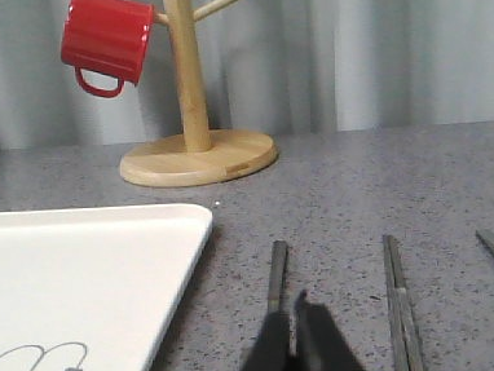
- The tray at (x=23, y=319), left or right of the fingertips, and how much, in inches?
- 5.8 inches left
- How far ahead of the fingertips is the tray, measured along the gripper's pointing direction, in inches?
- about 8.0 inches
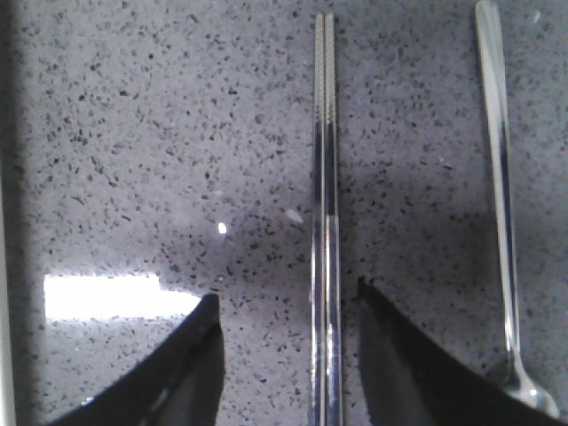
- The slim silver utensil at (x=519, y=385), left or right of the fingertips, and how much, in inches?
- 3.5 inches right
- How far ahead of the fingertips is the slim silver utensil at (x=519, y=385), measured along the gripper's pointing direction, in inches?
- about 1.4 inches
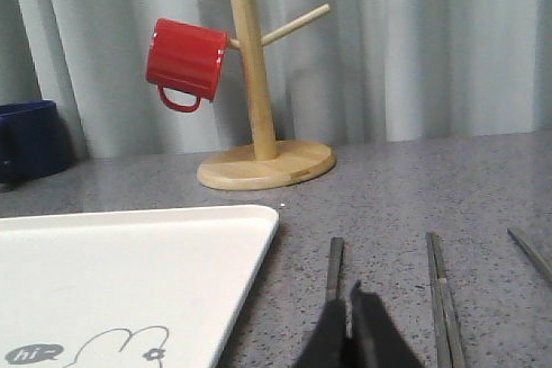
- The tray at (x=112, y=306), left or right of the fingertips, and how much, in inches?
- 5.9 inches left
- How far ahead of the fingertips is the tray, measured along the gripper's pointing direction, in inches?
- about 8.0 inches
